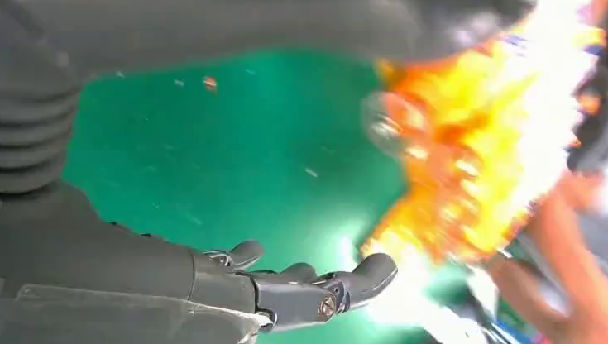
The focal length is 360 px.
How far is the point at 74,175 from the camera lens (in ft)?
0.726

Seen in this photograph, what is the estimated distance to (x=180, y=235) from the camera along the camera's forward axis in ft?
0.947

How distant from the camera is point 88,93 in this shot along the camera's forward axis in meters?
0.208

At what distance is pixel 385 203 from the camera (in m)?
0.475

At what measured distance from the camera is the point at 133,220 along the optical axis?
258 millimetres

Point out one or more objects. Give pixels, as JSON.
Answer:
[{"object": "bottles", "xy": [459, 152]}]
